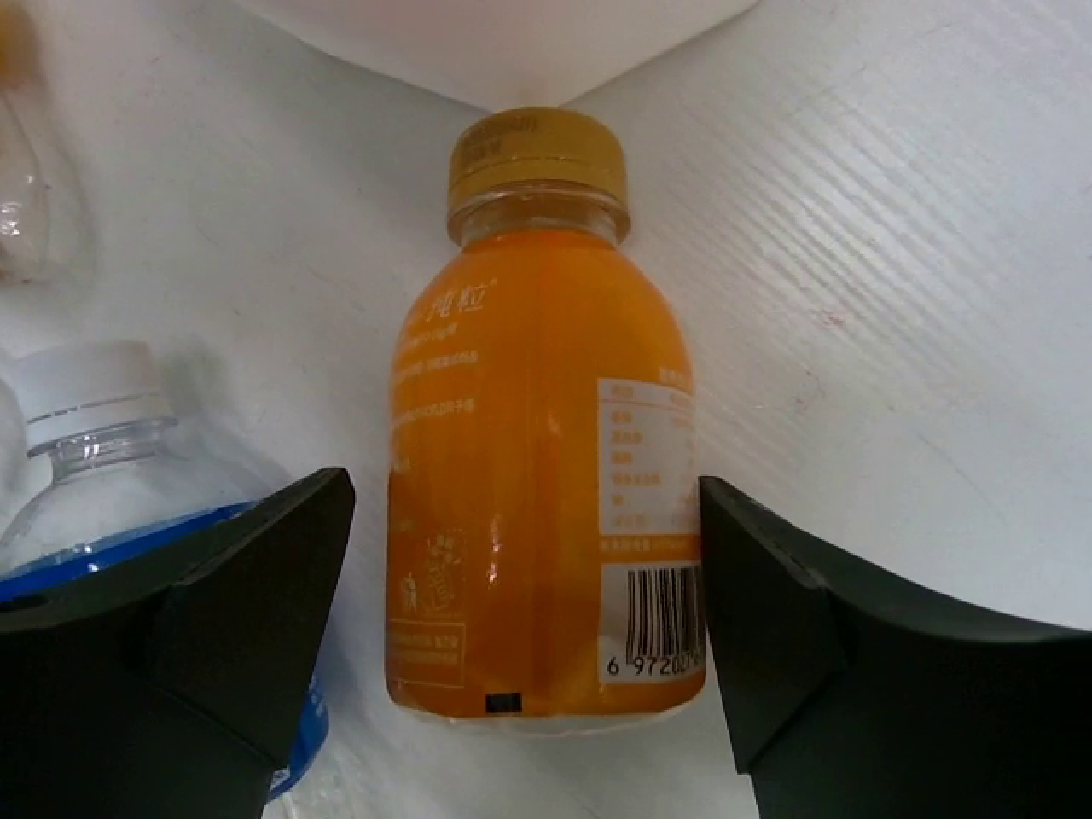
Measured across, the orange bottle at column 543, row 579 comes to 5.7 cm.
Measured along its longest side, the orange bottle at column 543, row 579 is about 11.3 cm.
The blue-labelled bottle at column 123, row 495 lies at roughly 15.4 cm from the camera.
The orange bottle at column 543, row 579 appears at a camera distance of 10.8 cm.
